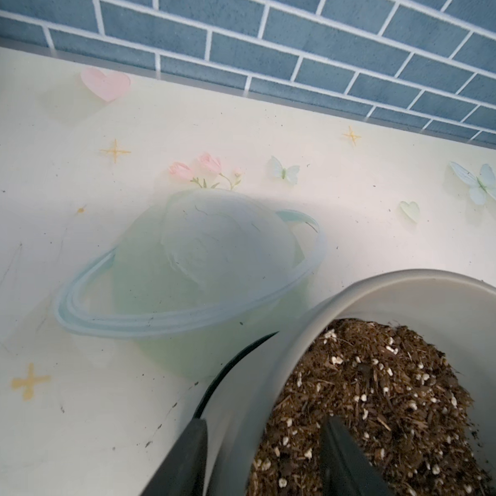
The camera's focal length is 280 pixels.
1. Along the tool's pointing axis, how far past the tip is the soil?
1.9in forward.
2. The soil is to the right of the end effector, true? Return a boolean.
true
